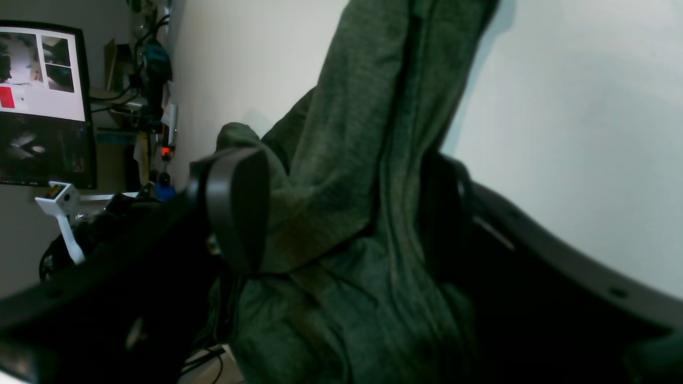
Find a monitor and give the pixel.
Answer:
[42, 101]

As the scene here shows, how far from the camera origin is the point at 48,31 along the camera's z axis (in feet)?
2.32

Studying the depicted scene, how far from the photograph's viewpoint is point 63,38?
719 millimetres

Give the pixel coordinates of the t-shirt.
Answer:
(347, 160)
